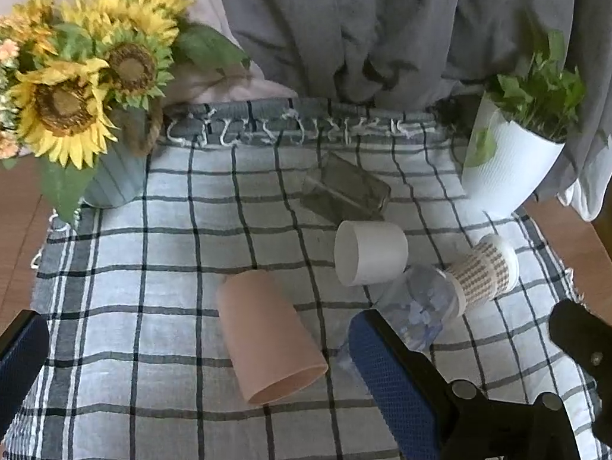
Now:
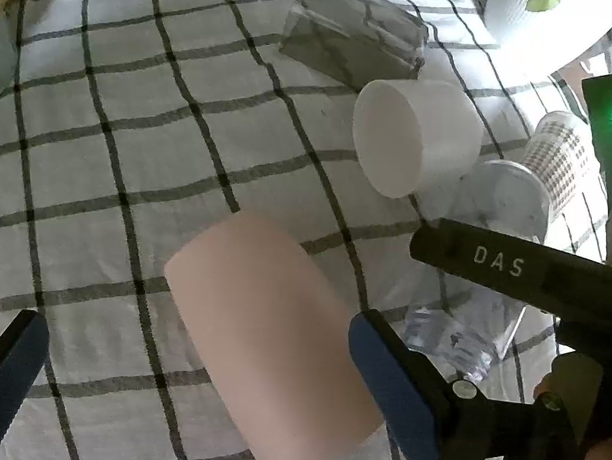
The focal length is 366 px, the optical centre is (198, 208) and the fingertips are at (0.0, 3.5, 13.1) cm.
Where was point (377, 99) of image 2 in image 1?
[343, 230]
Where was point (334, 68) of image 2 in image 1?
[332, 215]
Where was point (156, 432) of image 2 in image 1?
[188, 390]
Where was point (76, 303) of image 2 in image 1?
[161, 314]
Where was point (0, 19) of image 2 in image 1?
[145, 154]
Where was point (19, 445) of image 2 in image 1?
[97, 387]
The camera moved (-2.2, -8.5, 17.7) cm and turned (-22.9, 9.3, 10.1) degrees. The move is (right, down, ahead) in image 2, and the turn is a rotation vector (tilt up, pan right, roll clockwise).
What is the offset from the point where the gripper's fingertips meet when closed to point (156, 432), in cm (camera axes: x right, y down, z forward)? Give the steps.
Same point in image 1: (188, 390)
Lens distortion: noticeable, but triangulation still works here
Corrected for the turn = (188, 390) rotated by (22.9, -9.3, -10.1) degrees = (149, 236)
Shift in y = 236 - 432 = -196 px
Pixels from centre = 236 - 208 = 28 px
Depth = (focal length * move down - pixels from centre * move ahead) / shift = (366 * (-8.5) - 28 * 17.7) / (-196) = (-3111 - 495.6) / (-196) = -3606.6 / (-196) = 18.4 cm
Right of the camera ~ -2.4 cm
Down from the camera ~ 13.1 cm
Offset = (right, down, depth) - fingertips = (-2.4, 13.1, 18.4) - (0.0, 3.5, 13.1) = (-2.4, 9.6, 5.3) cm
Between the fingers? no
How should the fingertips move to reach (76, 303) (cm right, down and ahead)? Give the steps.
Same point in image 1: (161, 314)
Lens distortion: small
Corrected for the turn = (161, 314) rotated by (22.9, -9.3, -10.1) degrees = (108, 176)
Shift in y = 176 - 303 = -127 px
Pixels from centre = 176 - 208 = -32 px
Depth = (focal length * move down - pixels from centre * move ahead) / shift = (366 * (-8.5) - (-32) * 17.7) / (-127) = (-3111 - (-566.4)) / (-127) = -2544.6 / (-127) = 20.0 cm
Right of the camera ~ -7.1 cm
Down from the camera ~ 5.5 cm
Offset = (right, down, depth) - fingertips = (-7.1, 5.5, 20.0) - (0.0, 3.5, 13.1) = (-7.1, 2.0, 6.9) cm
Between the fingers? no
